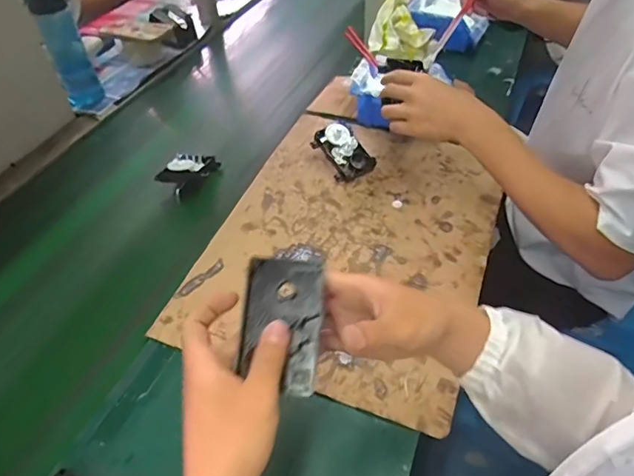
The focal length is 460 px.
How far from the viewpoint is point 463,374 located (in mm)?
422

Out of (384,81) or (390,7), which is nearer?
(384,81)

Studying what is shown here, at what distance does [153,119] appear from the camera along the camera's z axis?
114.4cm

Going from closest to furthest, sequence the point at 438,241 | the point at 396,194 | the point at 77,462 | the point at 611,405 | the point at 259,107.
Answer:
the point at 611,405 → the point at 77,462 → the point at 438,241 → the point at 396,194 → the point at 259,107

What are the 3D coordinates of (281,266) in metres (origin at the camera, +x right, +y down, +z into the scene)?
(-0.029, 0.024, 0.378)

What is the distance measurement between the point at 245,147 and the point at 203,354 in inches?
44.08

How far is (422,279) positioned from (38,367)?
0.56m

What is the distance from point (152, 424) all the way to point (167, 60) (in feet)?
3.12

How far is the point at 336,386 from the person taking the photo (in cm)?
52.2

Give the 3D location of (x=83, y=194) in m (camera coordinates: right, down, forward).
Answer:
(-0.468, -0.087, 0.937)

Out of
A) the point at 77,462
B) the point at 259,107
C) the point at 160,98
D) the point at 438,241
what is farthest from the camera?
the point at 259,107

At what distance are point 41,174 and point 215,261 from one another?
446mm

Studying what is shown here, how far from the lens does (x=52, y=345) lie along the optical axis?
70.7 centimetres

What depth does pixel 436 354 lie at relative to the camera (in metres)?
0.42

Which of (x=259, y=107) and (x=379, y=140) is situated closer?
(x=379, y=140)

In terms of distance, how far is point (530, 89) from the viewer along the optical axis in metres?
1.64

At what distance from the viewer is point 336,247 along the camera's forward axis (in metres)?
0.67

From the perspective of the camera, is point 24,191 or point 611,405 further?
point 24,191

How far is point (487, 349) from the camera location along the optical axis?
40.4 centimetres

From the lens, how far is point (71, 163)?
92.9 cm

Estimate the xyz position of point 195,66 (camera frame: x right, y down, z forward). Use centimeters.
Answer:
(-32.2, -45.7, 123.9)

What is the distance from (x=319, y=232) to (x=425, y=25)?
65.9cm

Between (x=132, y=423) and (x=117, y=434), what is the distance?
18 mm
